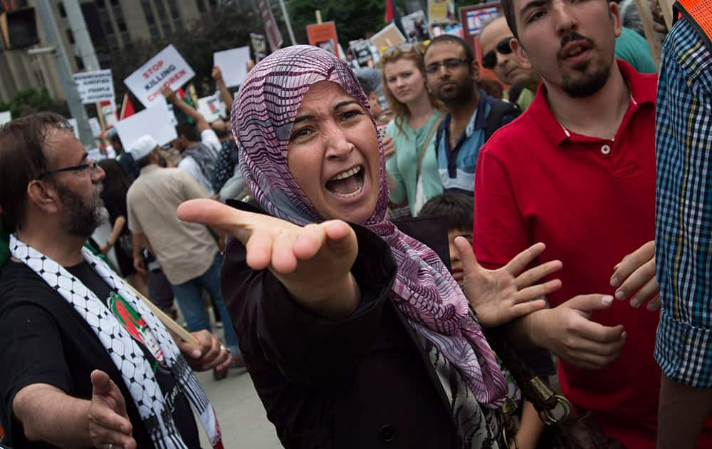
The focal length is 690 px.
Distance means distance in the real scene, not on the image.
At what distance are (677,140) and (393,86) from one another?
3.93m

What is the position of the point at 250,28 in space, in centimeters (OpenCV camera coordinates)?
(-673, -1257, 4438)

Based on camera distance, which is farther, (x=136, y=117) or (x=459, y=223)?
(x=136, y=117)

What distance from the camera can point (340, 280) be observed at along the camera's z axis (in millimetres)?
1187

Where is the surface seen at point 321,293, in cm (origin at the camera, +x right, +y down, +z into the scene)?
(-6, 12, 119)

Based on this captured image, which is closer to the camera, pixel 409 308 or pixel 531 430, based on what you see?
pixel 409 308

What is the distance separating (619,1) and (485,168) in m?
4.89

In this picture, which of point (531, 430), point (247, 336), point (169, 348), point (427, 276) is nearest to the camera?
point (247, 336)

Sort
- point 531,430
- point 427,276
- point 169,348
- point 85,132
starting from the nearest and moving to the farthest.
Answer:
point 427,276 → point 531,430 → point 169,348 → point 85,132

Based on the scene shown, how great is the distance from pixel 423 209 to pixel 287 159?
69.4 inches

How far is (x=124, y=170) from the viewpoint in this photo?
7.87 meters

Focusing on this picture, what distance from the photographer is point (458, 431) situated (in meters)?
1.66

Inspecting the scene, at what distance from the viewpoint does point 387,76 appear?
5133mm

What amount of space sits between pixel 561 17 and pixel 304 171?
3.18 feet

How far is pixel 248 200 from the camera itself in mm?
1940

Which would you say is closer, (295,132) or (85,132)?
(295,132)

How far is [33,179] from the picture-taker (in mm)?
2576

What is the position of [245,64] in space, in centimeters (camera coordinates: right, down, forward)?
(-147, -212, 917)

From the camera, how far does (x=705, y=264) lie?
3.94 feet

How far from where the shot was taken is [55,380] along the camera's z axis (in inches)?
80.5

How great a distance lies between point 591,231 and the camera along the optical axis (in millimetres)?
1960

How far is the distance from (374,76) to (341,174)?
5.77 meters

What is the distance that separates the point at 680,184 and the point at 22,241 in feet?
7.31
